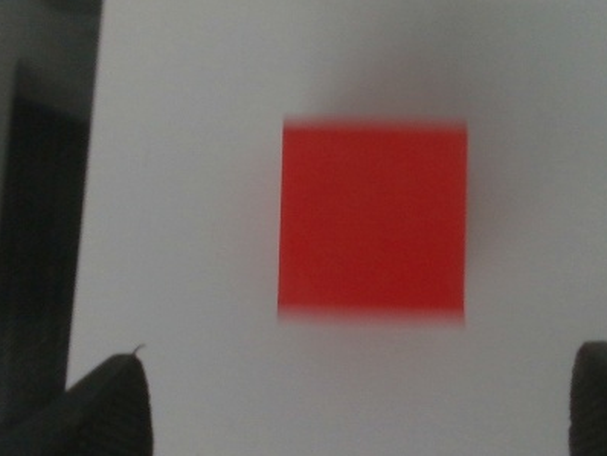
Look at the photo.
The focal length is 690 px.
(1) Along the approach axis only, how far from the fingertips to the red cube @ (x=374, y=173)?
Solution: About 0.077 m, forward only.
